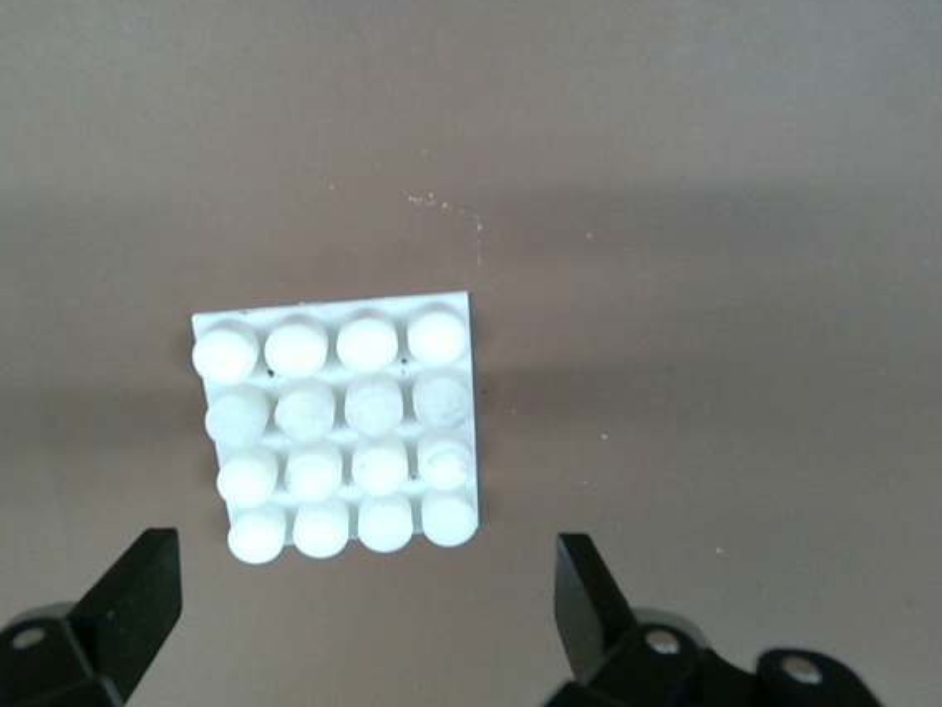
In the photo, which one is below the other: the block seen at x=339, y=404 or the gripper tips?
the gripper tips
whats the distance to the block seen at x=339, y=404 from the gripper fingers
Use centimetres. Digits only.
15.2
